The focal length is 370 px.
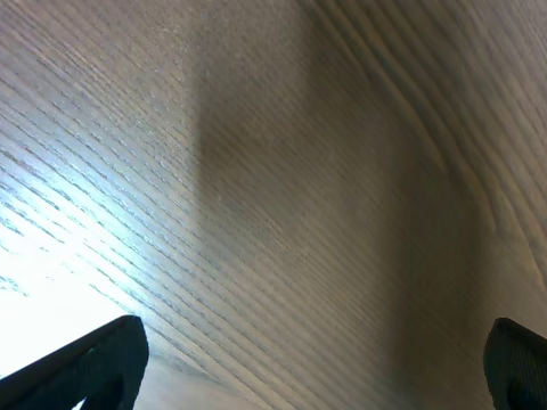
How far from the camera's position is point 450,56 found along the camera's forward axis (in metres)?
0.210

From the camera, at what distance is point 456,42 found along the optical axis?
0.210m

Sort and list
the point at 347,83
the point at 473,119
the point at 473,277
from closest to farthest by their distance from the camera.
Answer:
the point at 347,83
the point at 473,119
the point at 473,277

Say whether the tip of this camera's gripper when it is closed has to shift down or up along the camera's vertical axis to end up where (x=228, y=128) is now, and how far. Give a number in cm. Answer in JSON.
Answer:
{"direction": "up", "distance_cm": 7.3}

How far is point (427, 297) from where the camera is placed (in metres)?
0.237

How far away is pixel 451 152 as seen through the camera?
222mm

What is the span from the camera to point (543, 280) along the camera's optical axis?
258 millimetres

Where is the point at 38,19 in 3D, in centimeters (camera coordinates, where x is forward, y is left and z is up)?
(16.8, 9.9, 7.9)

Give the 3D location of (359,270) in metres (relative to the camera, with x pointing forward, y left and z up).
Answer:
(0.222, -0.053, -0.040)

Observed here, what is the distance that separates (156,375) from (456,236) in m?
0.199

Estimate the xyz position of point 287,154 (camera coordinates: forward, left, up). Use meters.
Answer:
(0.200, -0.008, 0.027)

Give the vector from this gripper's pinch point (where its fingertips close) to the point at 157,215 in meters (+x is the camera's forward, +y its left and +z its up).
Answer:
(0.097, 0.066, 0.028)

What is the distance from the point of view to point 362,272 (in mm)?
223

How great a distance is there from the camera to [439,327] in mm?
243

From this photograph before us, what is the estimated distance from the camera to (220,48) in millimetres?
184

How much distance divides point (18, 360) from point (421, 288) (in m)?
0.224

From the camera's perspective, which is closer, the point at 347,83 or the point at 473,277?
the point at 347,83

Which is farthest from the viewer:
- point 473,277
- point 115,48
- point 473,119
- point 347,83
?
point 473,277

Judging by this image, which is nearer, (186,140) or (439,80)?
(186,140)

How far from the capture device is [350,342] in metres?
0.230

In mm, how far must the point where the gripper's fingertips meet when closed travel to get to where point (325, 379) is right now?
158

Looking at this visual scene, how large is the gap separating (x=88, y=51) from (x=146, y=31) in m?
0.027

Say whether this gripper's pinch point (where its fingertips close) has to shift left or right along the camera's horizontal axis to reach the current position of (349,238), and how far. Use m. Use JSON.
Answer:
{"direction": "right", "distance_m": 0.036}

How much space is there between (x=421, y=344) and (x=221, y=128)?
19.1cm

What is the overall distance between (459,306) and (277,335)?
130mm
